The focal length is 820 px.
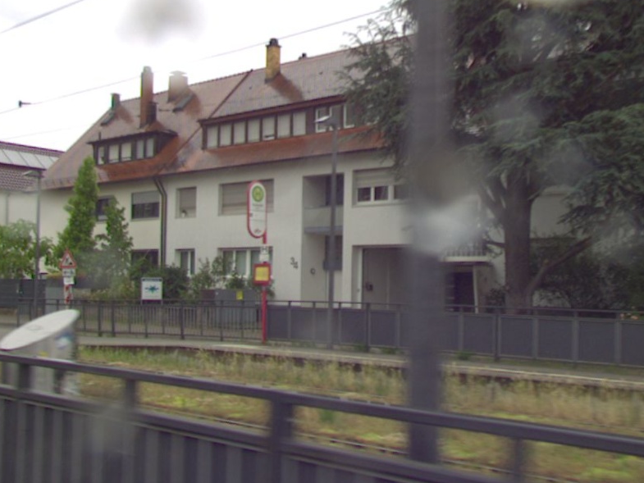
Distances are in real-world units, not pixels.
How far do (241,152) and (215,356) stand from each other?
20862mm

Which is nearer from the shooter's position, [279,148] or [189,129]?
[279,148]

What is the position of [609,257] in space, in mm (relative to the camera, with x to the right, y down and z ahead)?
(7905, 416, 22572)

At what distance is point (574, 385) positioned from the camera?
34.7 ft

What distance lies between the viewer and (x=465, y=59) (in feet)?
6.81

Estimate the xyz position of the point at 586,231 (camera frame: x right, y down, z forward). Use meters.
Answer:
(6.60, -0.23, 20.51)

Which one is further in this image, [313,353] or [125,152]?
[125,152]

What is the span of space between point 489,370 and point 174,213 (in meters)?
27.9

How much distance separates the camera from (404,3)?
2.08m

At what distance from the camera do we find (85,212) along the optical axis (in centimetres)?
3584

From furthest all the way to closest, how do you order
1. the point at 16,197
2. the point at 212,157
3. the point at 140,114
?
1. the point at 16,197
2. the point at 140,114
3. the point at 212,157

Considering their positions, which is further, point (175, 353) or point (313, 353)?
point (175, 353)

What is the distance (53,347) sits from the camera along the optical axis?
18.8 meters

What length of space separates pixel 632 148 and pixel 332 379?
1004 centimetres

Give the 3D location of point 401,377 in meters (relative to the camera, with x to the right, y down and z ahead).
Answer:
(1.19, 1.99, 12.27)

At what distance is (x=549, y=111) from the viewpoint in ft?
64.0

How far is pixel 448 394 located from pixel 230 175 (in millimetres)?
25338

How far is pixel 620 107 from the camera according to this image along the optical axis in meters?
20.6

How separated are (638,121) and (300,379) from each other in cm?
1073

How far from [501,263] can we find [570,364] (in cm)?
1382

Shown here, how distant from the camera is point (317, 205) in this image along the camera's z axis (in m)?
33.4

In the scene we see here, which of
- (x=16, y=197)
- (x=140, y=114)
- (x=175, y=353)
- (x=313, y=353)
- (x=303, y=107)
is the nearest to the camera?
(x=313, y=353)

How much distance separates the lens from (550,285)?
23.5 m
